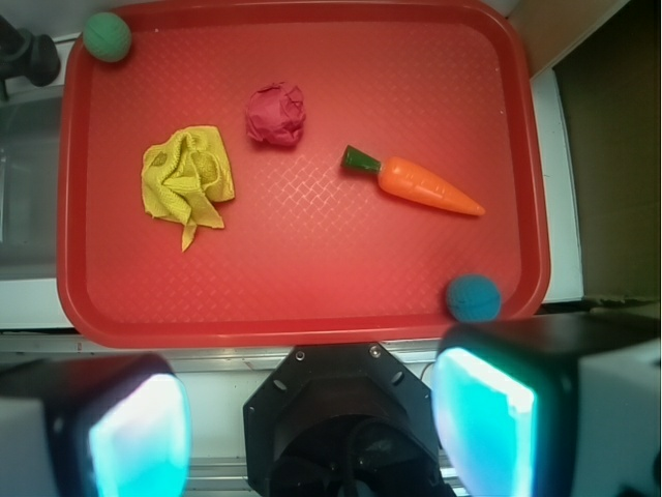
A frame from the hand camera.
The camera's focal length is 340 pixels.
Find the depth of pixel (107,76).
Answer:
12.3 inches
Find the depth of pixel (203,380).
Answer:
11.9 inches
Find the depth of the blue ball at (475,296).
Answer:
11.1 inches
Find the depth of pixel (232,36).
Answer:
12.5 inches
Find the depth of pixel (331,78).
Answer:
12.4 inches
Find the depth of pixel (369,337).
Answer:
11.2 inches
